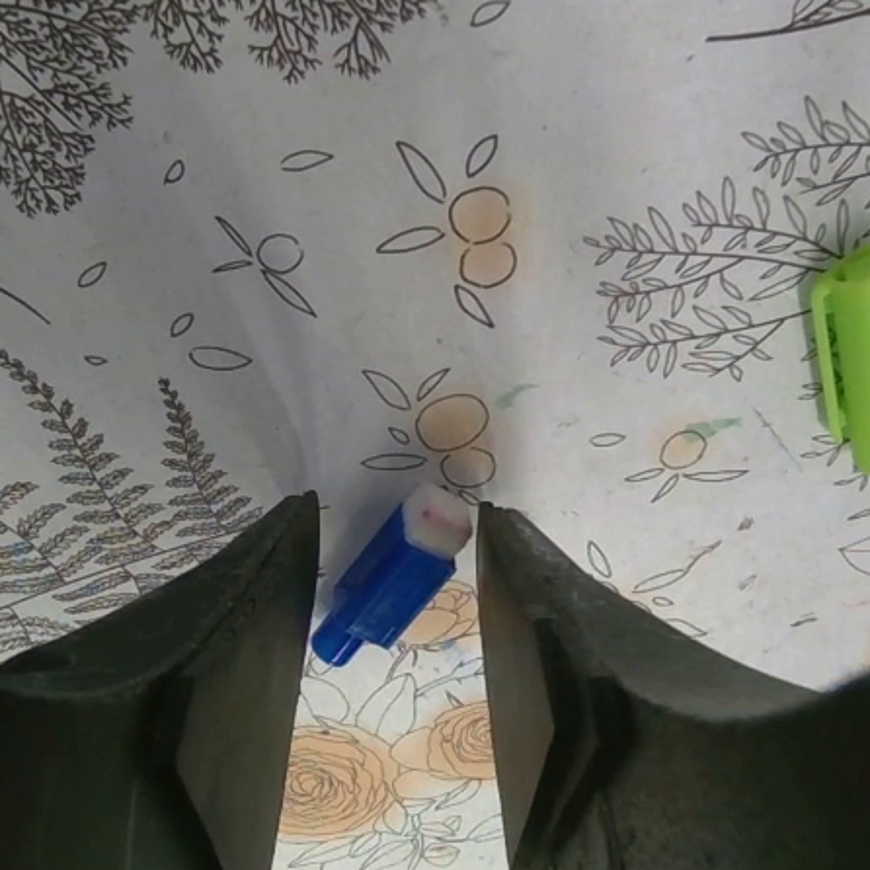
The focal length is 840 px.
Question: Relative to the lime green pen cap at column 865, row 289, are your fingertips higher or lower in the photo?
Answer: In the photo, the fingertips appear lower than the lime green pen cap at column 865, row 289.

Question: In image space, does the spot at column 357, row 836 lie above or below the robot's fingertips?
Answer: In the shot, the spot at column 357, row 836 is below the robot's fingertips.

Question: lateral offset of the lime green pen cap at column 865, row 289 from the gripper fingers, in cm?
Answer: About 7.4 centimetres right.

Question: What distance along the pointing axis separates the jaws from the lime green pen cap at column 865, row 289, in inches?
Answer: 0.7 inches forward.

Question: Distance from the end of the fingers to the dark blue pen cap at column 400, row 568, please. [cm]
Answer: It measures 0.8 centimetres.

